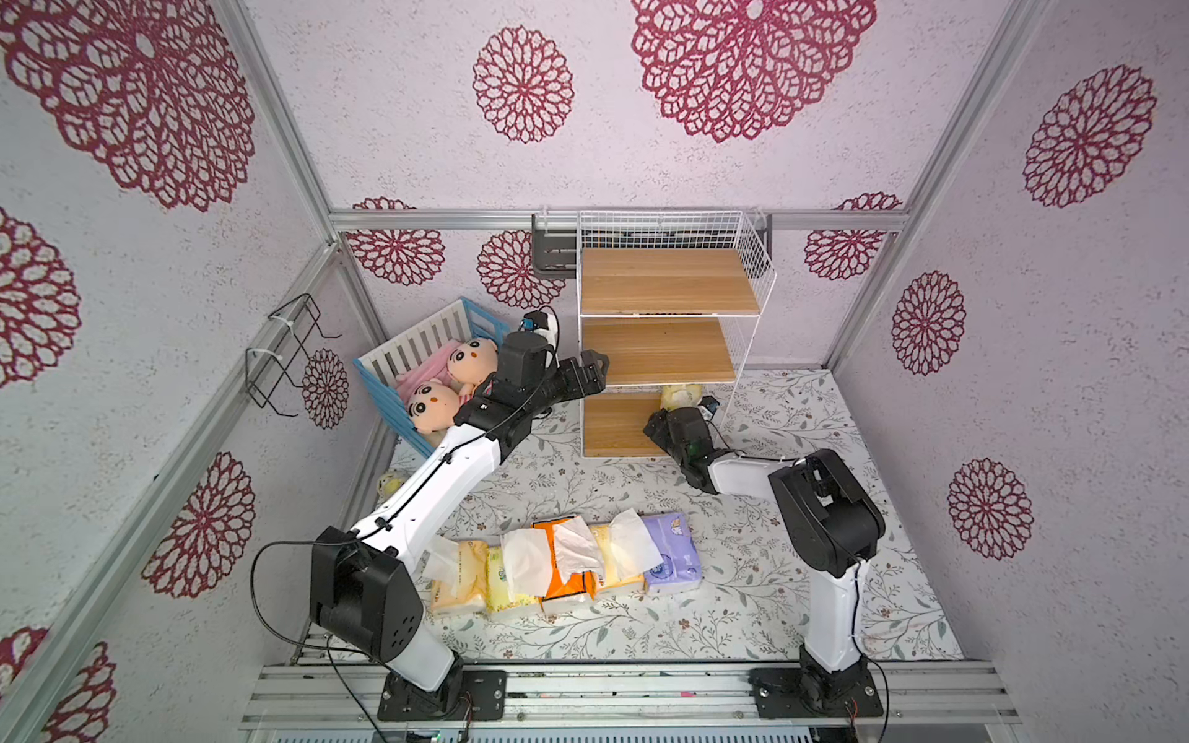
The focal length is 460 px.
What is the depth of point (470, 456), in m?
0.530
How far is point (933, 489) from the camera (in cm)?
92.3
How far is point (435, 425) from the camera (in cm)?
97.0
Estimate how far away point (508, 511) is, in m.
0.977
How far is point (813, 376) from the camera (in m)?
1.236
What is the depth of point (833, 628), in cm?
60.5
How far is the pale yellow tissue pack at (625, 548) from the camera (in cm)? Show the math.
Opposite edges: (597, 553), (653, 544)
Real size ≈ 10.5 cm
Size in the image = √((653 − 597)² + (553 − 544)²) = 57 px
Distance from the camera = focal length × real size ÷ size in the image = 460 × 10.5 ÷ 57 = 84.7 cm
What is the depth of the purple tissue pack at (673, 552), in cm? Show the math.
Opposite edges: (673, 512), (673, 591)
Real size ≈ 14.3 cm
Size in the image = 591 − 512 = 79 px
Distance from the camera = focal length × real size ÷ size in the image = 460 × 14.3 ÷ 79 = 83.3 cm
